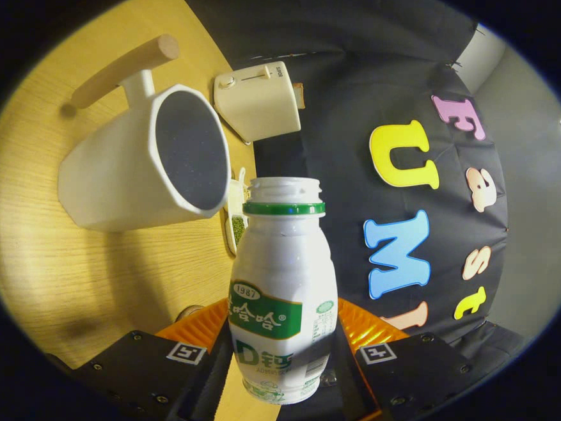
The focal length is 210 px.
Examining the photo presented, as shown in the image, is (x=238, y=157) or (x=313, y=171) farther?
(x=313, y=171)

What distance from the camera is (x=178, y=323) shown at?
92 millimetres

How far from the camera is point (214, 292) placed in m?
0.267

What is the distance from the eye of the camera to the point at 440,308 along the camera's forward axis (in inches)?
25.36

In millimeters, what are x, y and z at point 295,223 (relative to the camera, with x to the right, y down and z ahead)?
(7, 6, 89)

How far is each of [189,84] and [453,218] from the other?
987 mm

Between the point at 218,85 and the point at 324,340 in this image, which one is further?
the point at 218,85

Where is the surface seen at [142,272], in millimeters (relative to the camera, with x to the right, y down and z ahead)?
(-131, 66, 160)

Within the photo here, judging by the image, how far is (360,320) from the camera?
9.9 centimetres

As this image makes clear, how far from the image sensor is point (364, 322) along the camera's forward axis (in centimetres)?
9.7

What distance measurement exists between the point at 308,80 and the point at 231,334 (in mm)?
928

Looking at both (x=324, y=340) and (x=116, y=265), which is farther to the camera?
(x=116, y=265)

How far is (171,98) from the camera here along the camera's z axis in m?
0.074

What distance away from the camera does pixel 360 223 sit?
2.294 ft

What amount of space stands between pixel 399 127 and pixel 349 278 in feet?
2.295

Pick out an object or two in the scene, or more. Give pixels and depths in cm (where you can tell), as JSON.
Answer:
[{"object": "wooden stick handle", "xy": [124, 70]}, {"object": "white angular cup", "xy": [140, 162], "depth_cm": 6.0}, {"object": "small white bottle", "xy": [282, 278], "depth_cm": 8.3}, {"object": "wooden table", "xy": [63, 278]}, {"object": "cream toaster-like box", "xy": [257, 100], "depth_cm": 34.6}]

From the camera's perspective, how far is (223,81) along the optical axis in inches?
13.03

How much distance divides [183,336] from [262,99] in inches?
16.27
